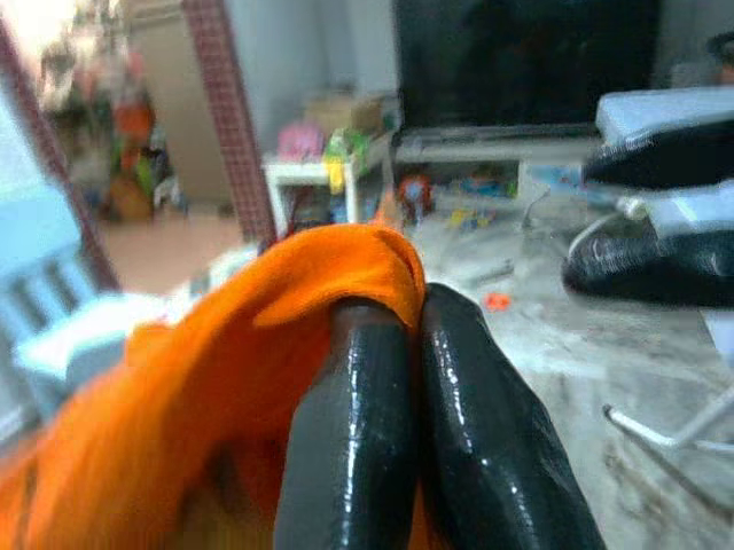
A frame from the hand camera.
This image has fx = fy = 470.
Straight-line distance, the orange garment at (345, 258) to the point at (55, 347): 131.6 cm.
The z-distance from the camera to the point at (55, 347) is 114.3 cm.
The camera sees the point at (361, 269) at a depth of 8.6 cm.
